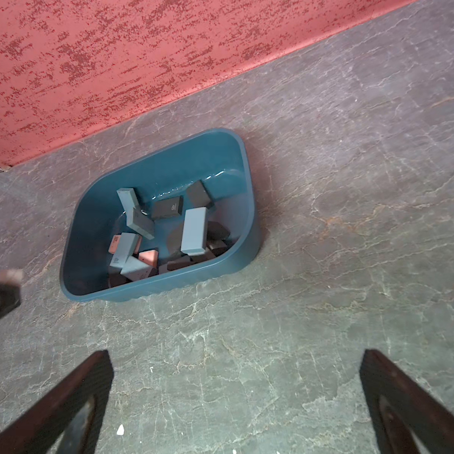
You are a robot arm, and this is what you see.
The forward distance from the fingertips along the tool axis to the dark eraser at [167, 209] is 10.4 inches.
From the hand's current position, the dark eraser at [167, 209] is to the left.
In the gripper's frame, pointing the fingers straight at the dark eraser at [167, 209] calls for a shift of 3.8 inches left and 2.2 inches down.
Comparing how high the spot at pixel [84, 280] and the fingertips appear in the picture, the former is higher.
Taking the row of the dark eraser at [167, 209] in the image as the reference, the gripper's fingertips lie below it.
